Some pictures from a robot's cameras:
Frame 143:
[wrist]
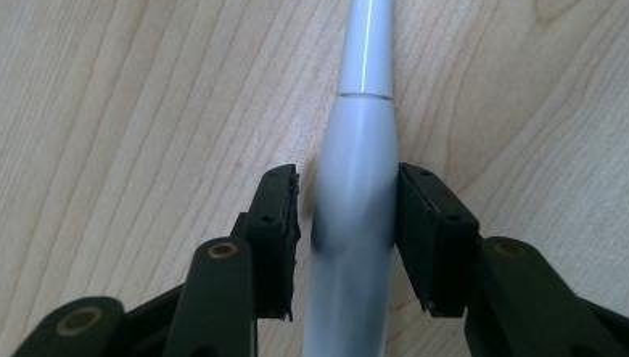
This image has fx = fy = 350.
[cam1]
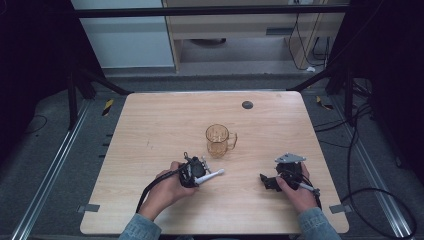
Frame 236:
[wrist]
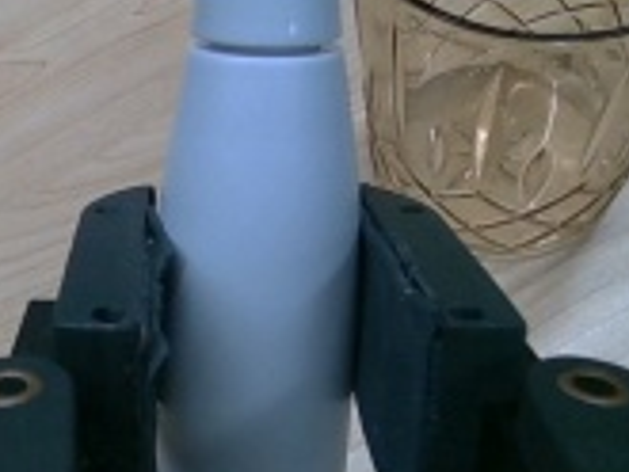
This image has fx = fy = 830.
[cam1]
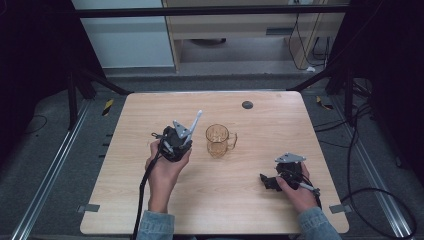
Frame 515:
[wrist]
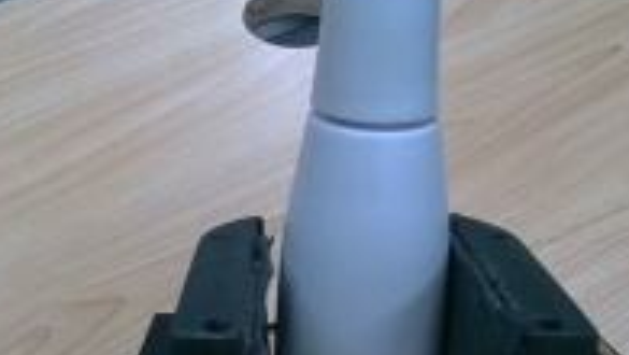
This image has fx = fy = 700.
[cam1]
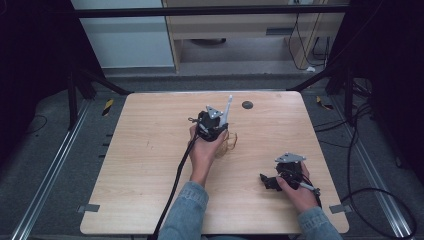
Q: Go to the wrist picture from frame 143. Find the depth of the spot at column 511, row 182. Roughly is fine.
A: Looks like 11 cm.
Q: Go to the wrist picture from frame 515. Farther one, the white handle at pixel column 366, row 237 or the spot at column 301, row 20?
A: The more distant is the spot at column 301, row 20.
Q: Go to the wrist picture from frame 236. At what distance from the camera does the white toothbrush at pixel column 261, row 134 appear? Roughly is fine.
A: The camera is 9 cm from the white toothbrush at pixel column 261, row 134.
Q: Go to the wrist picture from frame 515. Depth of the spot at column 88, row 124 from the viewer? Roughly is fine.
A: It's 29 cm away.
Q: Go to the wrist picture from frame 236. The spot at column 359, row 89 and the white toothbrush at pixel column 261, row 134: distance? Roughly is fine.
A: Straight line: 19 cm.
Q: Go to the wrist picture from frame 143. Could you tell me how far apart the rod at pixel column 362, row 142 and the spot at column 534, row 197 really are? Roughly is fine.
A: roughly 6 cm
